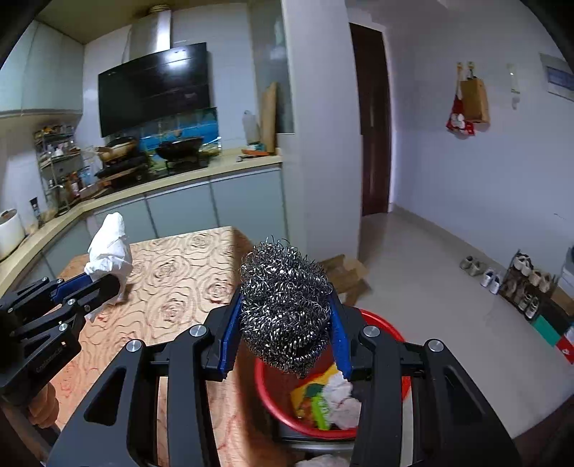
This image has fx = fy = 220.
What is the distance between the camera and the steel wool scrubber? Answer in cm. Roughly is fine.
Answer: Maybe 9cm.
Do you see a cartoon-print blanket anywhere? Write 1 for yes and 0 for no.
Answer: 0
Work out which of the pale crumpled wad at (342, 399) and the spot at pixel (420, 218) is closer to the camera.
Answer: It looks like the pale crumpled wad at (342, 399) is nearer.
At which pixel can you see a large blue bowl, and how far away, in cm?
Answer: This image doesn't seem to have a large blue bowl in it.
